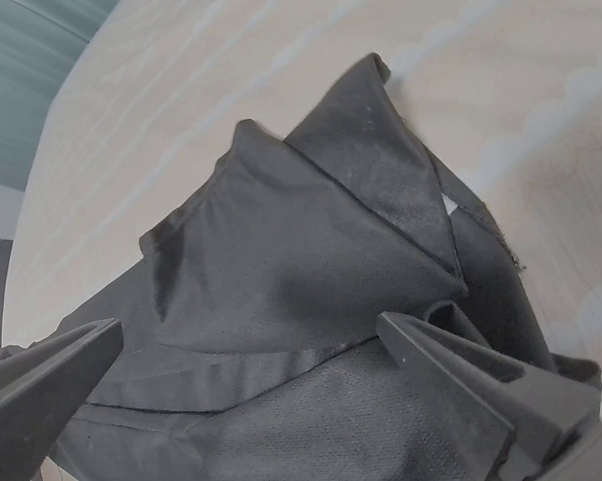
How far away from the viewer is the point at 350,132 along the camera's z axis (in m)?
0.146

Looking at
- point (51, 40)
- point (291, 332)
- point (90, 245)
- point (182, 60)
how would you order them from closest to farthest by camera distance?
point (291, 332), point (182, 60), point (90, 245), point (51, 40)

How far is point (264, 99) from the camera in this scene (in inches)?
7.36

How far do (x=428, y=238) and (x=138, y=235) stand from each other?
24.2 cm

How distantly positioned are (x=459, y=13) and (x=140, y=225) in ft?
0.994

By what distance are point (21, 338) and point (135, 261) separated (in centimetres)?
61.7

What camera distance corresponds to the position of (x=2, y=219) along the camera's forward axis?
4.778ft

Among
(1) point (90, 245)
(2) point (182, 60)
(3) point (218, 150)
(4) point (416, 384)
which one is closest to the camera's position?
(4) point (416, 384)

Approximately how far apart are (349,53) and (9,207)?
275.4cm

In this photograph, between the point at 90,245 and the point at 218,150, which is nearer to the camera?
the point at 218,150

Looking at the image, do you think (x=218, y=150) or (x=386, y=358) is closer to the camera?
(x=386, y=358)

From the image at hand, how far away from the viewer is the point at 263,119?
184 mm

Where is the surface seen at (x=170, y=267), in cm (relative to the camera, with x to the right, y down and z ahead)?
(-9.3, 2.3, 19.2)

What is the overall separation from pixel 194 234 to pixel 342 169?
113mm

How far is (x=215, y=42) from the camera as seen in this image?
0.768 ft

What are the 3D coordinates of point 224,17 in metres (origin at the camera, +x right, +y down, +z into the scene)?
(-0.074, -0.238, 0.233)

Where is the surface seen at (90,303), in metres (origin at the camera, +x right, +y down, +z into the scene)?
(-0.226, 0.081, 0.258)

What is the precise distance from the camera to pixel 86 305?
26.2 centimetres

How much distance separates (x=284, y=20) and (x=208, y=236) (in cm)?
18.8

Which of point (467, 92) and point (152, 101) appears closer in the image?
point (467, 92)

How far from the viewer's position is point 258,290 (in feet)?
0.522

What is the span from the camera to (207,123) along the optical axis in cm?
21.4

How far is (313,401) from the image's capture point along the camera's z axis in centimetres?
13.1
